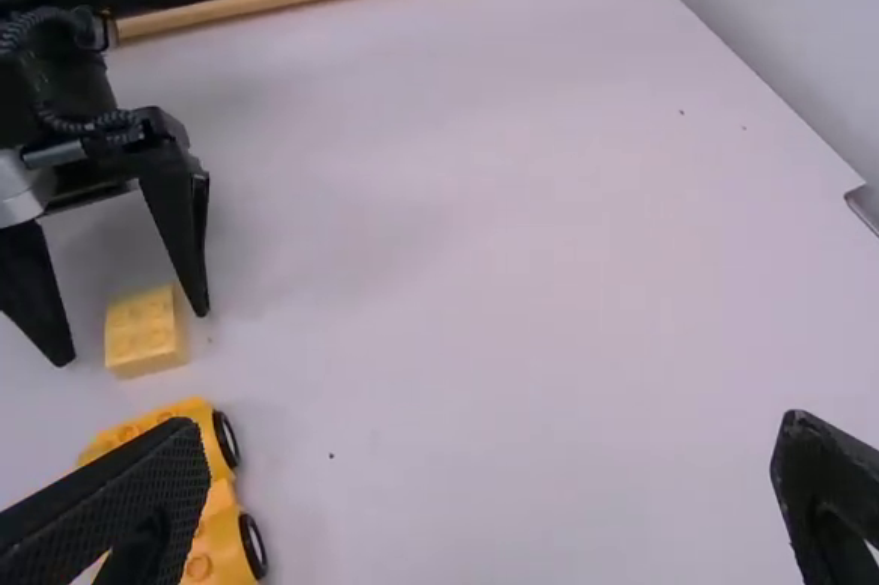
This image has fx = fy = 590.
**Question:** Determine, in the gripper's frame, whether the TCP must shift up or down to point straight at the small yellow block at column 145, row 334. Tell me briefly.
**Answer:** You'd move down.

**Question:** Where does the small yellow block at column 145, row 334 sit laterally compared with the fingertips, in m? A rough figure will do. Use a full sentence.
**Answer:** To be in line with the small yellow block at column 145, row 334, the fingertips should slide 0.16m left.

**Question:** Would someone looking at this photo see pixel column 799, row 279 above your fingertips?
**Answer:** Yes.

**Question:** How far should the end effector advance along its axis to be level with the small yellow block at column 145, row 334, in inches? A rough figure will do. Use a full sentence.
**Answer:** The fingertips would draw level with the small yellow block at column 145, row 334 after a forward move of 6in.

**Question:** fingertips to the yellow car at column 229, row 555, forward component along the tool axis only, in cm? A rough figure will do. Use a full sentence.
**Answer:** The remaining forward travel before the fingers are even with the yellow car at column 229, row 555 is 8cm.

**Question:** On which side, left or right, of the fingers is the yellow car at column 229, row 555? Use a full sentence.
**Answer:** Measured against the claw, the yellow car at column 229, row 555 lies left.

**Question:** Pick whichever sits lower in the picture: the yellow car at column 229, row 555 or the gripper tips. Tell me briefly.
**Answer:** In the picture, the yellow car at column 229, row 555 appears lower than the gripper tips.

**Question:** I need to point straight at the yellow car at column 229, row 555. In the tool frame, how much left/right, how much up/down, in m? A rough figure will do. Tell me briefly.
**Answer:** The gripper should go 0.10m left and 0.15m down.

